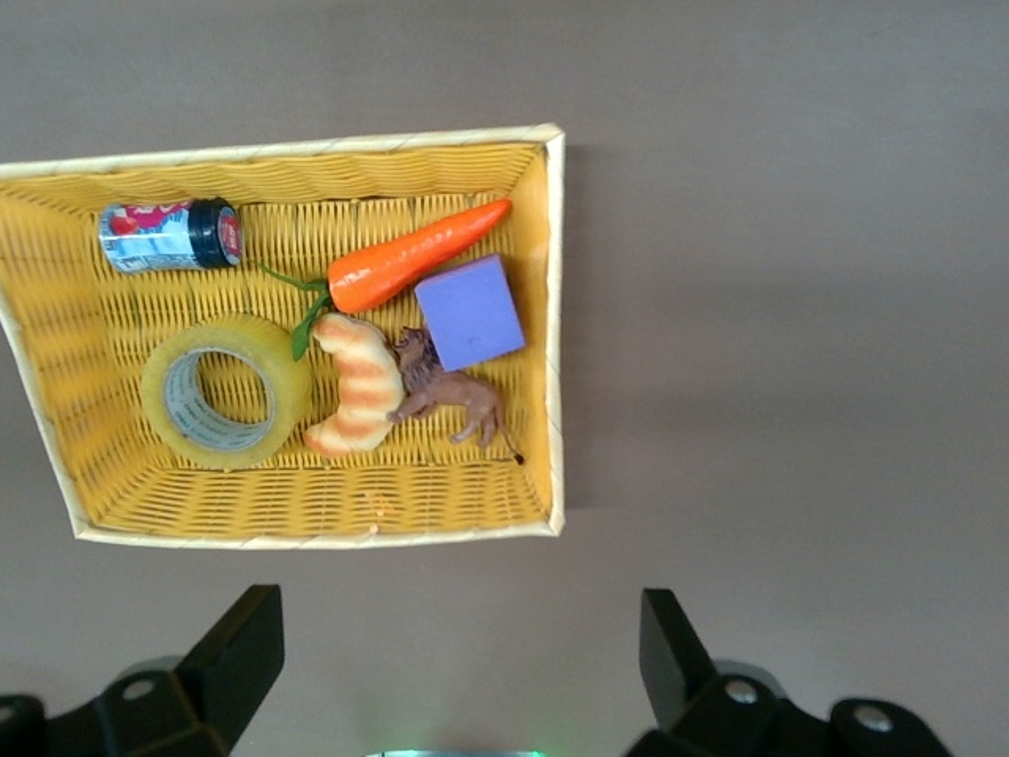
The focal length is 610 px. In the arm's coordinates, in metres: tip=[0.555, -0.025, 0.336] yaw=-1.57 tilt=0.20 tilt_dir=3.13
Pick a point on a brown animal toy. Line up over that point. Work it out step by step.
Brown animal toy: at (429, 385)
Where the gripper would land: (489, 347)
Offset right in the picture ≈ -0.046 m
Offset up in the picture ≈ -0.037 m
Picture right, in the arm's axes = (cos(yaw), sin(yaw)) = (cos(-1.57), sin(-1.57)) = (0.001, -1.000)
Picture up, in the arm's axes = (-sin(yaw), cos(yaw)) = (1.000, 0.001)
Move = offset right × picture right + offset up × picture up = -0.046 × (0.001, -1.000) + (-0.037) × (1.000, 0.001) = (-0.037, 0.046) m
Goal = tip + move = (0.555, -0.025) + (-0.037, 0.046) = (0.518, 0.021) m
Length of the move = √((-0.037)² + 0.046²) = 0.059 m
Lined up before moving (within 0.02 m)? 0.059 ≥ 0.02, so no
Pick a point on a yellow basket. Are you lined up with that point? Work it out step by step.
Yellow basket: at (85, 324)
Where the gripper would land: (489, 347)
Offset right in the picture ≈ -0.313 m
Offset up in the picture ≈ 0.007 m
Picture right, in the arm's axes = (cos(yaw), sin(yaw)) = (cos(-1.57), sin(-1.57)) = (0.001, -1.000)
Picture up, in the arm's axes = (-sin(yaw), cos(yaw)) = (1.000, 0.001)
Move = offset right × picture right + offset up × picture up = -0.313 × (0.001, -1.000) + 0.007 × (1.000, 0.001) = (0.007, 0.313) m
Goal = tip + move = (0.555, -0.025) + (0.007, 0.313) = (0.562, 0.288) m
Length of the move = √(0.007² + 0.313²) = 0.313 m
Lined up (within 0.02 m)? 0.313 ≥ 0.02, so no
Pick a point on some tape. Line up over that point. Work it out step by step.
Tape: at (218, 442)
Where the gripper would land: (489, 347)
Offset right in the picture ≈ -0.210 m
Offset up in the picture ≈ -0.080 m
Picture right, in the arm's axes = (cos(yaw), sin(yaw)) = (cos(-1.57), sin(-1.57)) = (0.001, -1.000)
Picture up, in the arm's axes = (-sin(yaw), cos(yaw)) = (1.000, 0.001)
Move = offset right × picture right + offset up × picture up = -0.210 × (0.001, -1.000) + (-0.080) × (1.000, 0.001) = (-0.080, 0.210) m
Goal = tip + move = (0.555, -0.025) + (-0.080, 0.210) = (0.475, 0.185) m
Length of the move = √((-0.080)² + 0.210²) = 0.225 m
Lined up before moving (within 0.02 m)? 0.225 ≥ 0.02, so no
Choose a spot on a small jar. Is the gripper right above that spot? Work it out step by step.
Small jar: at (194, 235)
Where the gripper would land: (489, 347)
Offset right in the picture ≈ -0.197 m
Offset up in the picture ≈ 0.076 m
Picture right, in the arm's axes = (cos(yaw), sin(yaw)) = (cos(-1.57), sin(-1.57)) = (0.001, -1.000)
Picture up, in the arm's axes = (-sin(yaw), cos(yaw)) = (1.000, 0.001)
Move = offset right × picture right + offset up × picture up = -0.197 × (0.001, -1.000) + 0.076 × (1.000, 0.001) = (0.076, 0.197) m
Goal = tip + move = (0.555, -0.025) + (0.076, 0.197) = (0.631, 0.172) m
Length of the move = √(0.076² + 0.197²) = 0.211 m
Lined up (within 0.02 m)? 0.211 ≥ 0.02, so no
